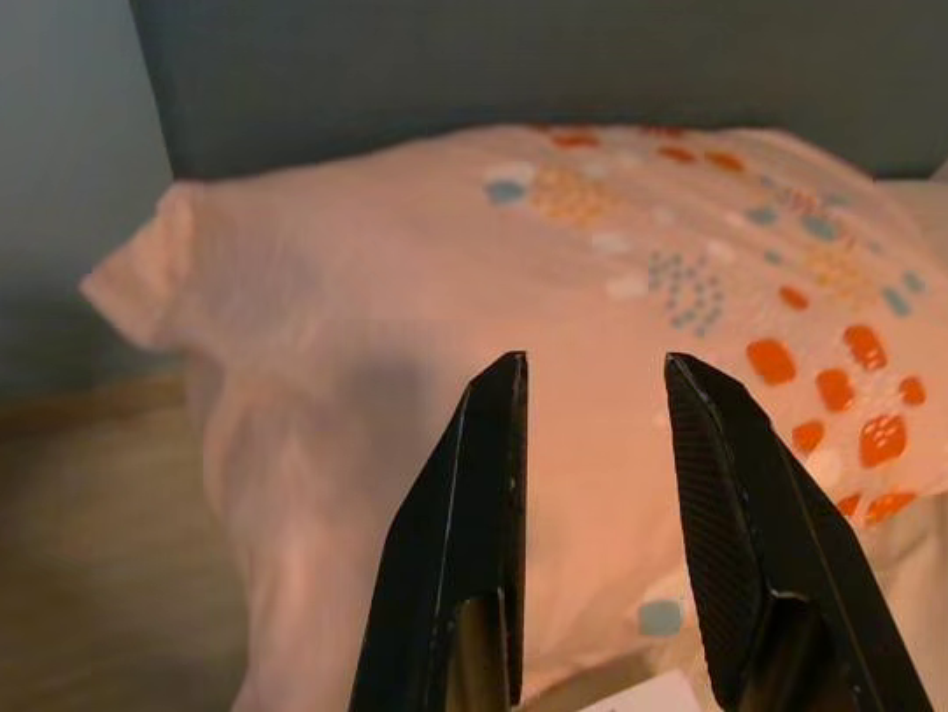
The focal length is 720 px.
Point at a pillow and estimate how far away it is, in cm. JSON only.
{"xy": [335, 299], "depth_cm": 40.8}
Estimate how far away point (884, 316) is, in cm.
48.4
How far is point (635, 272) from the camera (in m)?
0.435
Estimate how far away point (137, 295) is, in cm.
48.7
